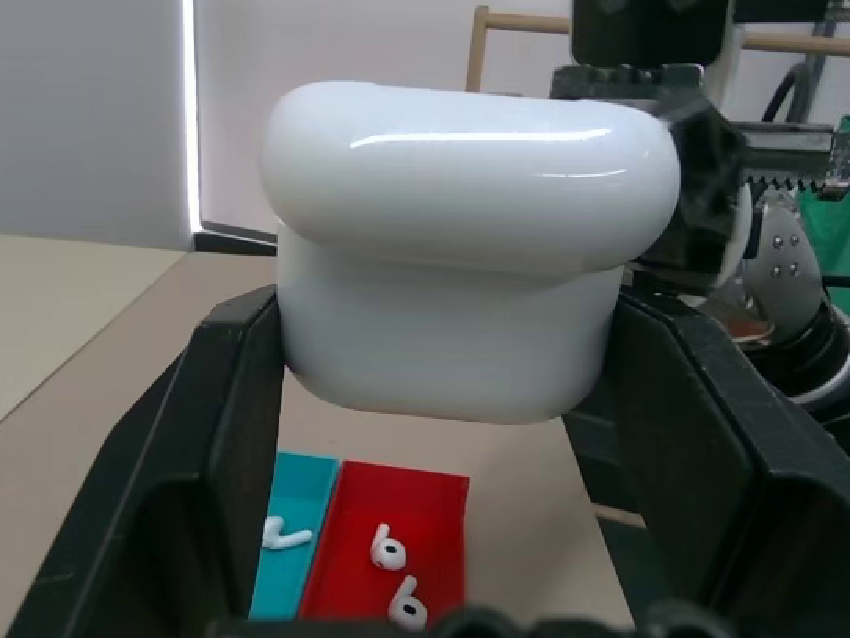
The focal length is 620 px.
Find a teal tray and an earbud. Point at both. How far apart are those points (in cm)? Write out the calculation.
Teal tray: at (305, 478), depth ≈ 34.0 cm
Earbud: at (388, 552), depth ≈ 30.5 cm
Difference across the image ≈ 5.2 cm
Depth difference = 34.0 - 30.5 = 3.5 cm
Total distance = √(difference across the image² + depth difference²) = √(5.2² + 3.5²) = 6.3 cm
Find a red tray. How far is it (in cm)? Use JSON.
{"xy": [422, 505], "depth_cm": 33.8}
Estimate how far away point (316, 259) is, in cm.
8.7
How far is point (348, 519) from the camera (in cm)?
33.2
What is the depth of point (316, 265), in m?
0.09
